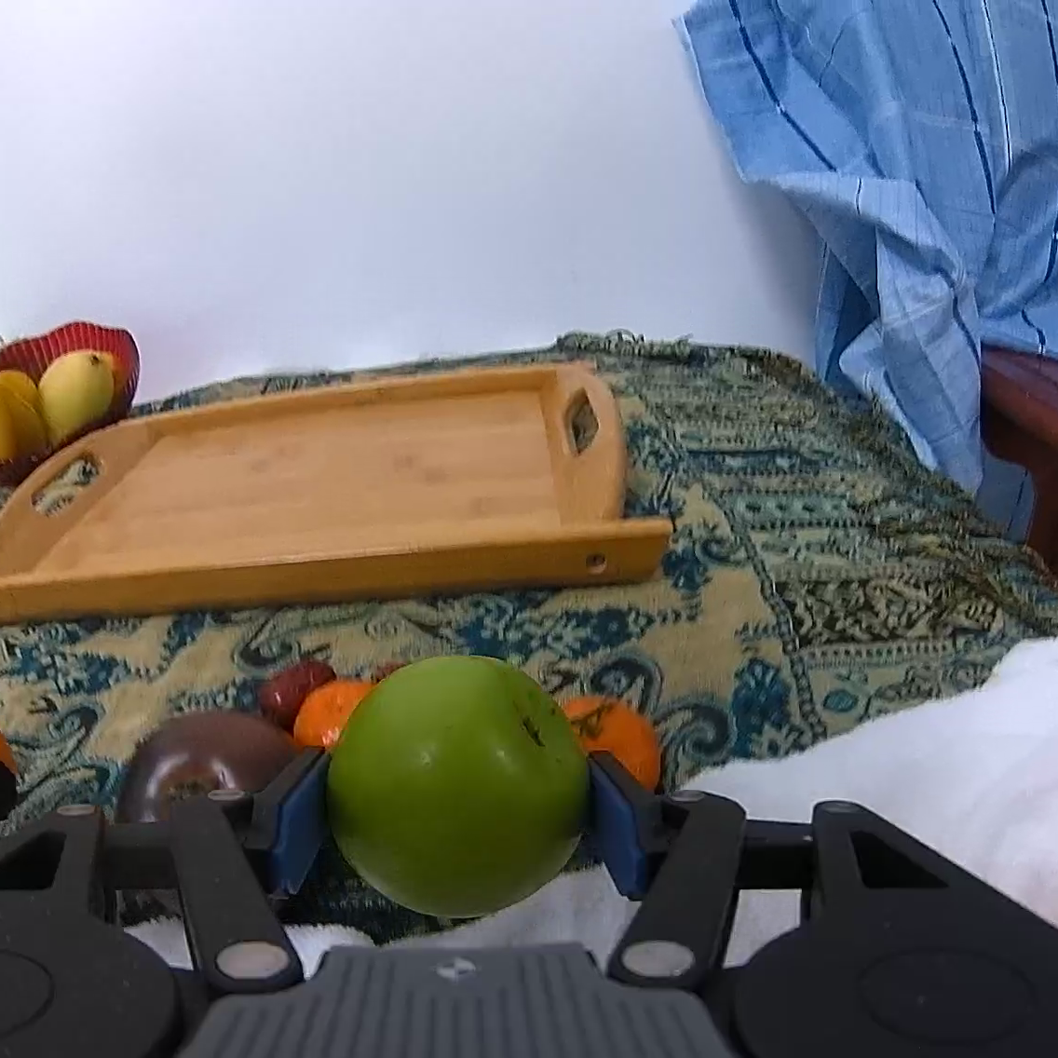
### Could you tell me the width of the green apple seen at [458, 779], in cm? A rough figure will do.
5 cm

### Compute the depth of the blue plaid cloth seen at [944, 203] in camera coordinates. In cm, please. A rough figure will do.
49 cm

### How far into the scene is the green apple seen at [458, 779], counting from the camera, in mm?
111 mm

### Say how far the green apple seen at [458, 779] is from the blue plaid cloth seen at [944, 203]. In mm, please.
743 mm

